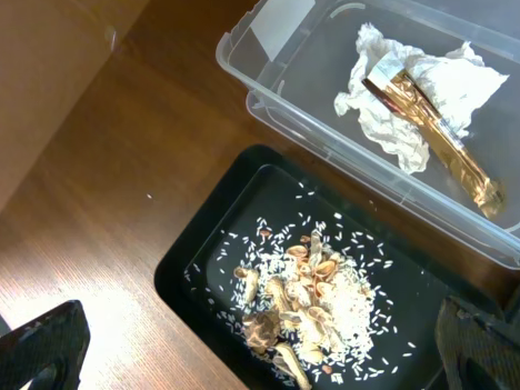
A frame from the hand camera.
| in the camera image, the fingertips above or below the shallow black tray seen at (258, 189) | below |
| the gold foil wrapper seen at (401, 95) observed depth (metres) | 0.32 |
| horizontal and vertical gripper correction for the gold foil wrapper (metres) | right: 0.12 and up: 0.01 |
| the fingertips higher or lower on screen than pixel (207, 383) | higher |
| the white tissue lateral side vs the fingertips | right |
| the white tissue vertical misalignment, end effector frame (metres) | up: 0.02 |
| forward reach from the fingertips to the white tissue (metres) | 0.26 |
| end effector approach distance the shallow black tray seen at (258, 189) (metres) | 0.29 |
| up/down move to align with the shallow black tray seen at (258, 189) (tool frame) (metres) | down: 0.10 |
